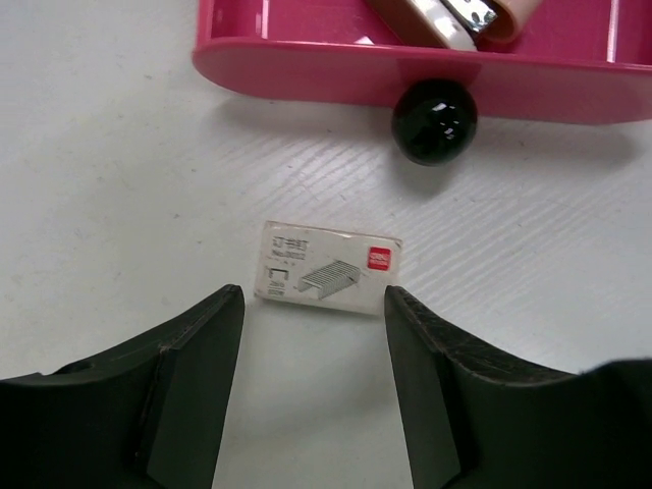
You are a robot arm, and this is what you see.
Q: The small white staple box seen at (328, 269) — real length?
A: 5.7 cm
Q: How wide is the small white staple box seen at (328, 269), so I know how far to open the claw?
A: 3.2 cm
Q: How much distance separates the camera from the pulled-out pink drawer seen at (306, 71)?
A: 13.9 cm
